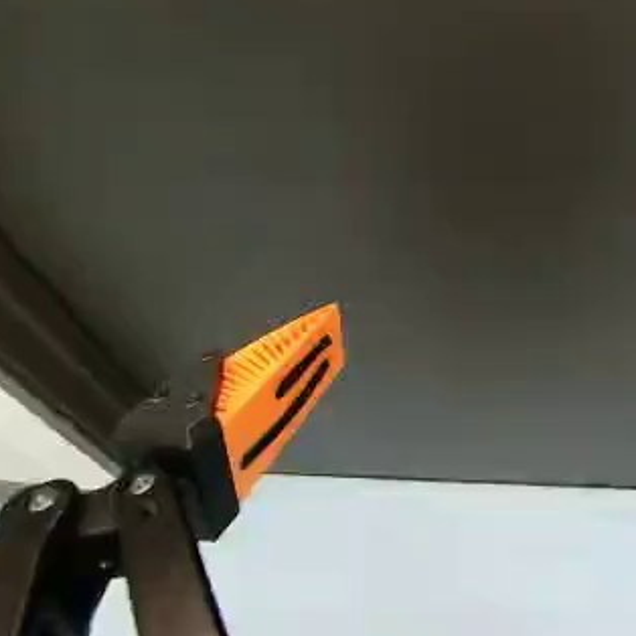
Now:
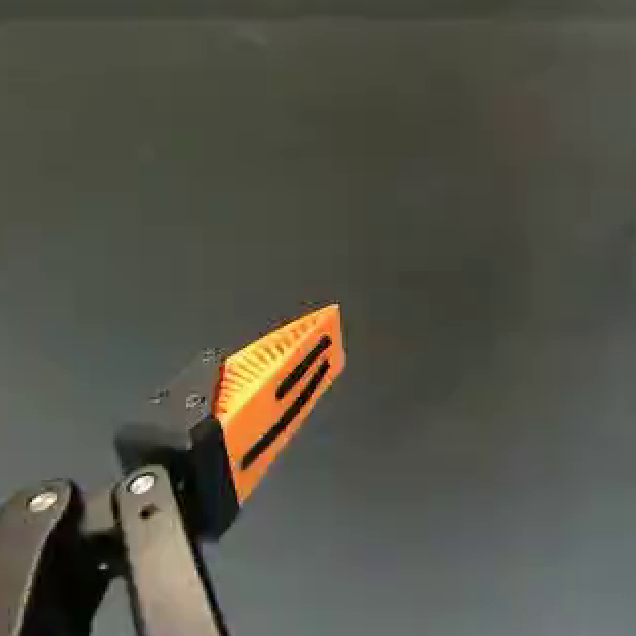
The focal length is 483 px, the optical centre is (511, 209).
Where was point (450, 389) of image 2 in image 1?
[572, 0]
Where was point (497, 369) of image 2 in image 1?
out of view
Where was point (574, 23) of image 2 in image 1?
out of view
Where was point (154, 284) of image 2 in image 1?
out of view
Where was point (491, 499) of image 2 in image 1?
[590, 143]
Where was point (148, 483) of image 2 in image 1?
on the gripper
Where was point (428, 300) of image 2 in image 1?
out of view
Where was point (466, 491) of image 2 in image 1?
[570, 130]
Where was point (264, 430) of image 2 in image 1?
on the gripper
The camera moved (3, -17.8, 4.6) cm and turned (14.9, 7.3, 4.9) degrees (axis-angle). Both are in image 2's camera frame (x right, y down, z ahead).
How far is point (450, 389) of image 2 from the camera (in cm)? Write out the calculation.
In image 1: (572, 0)
Lens distortion: small
Corrected for the turn = (572, 0) rotated by (-14.9, -7.3, -4.9) degrees = (496, 136)
Disparity in y = 136 - 389 = -253 px
Pixels from centre = 136 - 209 = -73 px
Depth = (focal length * move down - pixels from centre * move ahead) / disparity = (483 * (-17.8) - (-73) * 4.6) / (-253) = (-8597.4 - (-335.8)) / (-253) = -8261.6 / (-253) = 32.7 cm
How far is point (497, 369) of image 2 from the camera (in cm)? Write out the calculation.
In image 1: out of view, so can't triangulate
Depth by eye: about 32.2 cm
